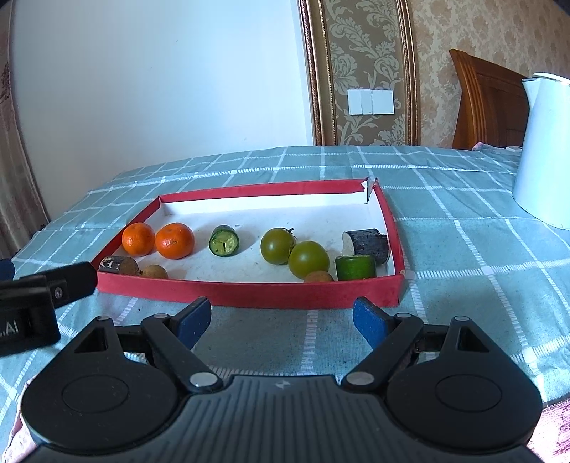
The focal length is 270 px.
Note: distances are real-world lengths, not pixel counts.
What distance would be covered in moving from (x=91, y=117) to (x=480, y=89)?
5.045 ft

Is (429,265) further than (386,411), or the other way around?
(429,265)

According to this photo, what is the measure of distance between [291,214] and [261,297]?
0.524ft

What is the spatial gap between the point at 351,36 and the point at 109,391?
3.185ft

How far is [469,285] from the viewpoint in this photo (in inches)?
7.90

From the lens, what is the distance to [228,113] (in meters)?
0.843

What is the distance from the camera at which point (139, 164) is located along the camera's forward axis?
0.885 meters

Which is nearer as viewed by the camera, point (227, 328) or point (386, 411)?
point (386, 411)

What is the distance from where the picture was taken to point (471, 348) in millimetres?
68

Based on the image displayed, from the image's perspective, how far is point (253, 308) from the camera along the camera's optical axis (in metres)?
0.214

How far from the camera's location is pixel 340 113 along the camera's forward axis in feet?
2.637

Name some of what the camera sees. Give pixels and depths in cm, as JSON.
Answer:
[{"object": "checked table", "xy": [463, 249], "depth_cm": 24.4}]

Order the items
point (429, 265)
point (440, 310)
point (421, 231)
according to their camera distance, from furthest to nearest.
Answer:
point (421, 231)
point (429, 265)
point (440, 310)

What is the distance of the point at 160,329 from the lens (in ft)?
0.256

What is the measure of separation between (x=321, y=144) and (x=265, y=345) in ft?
2.544

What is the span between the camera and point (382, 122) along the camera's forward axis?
2.732 feet

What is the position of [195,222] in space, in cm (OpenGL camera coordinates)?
(-12.0, 2.1, -35.8)

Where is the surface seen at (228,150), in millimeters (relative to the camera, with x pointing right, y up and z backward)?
(-193, 311, -910)
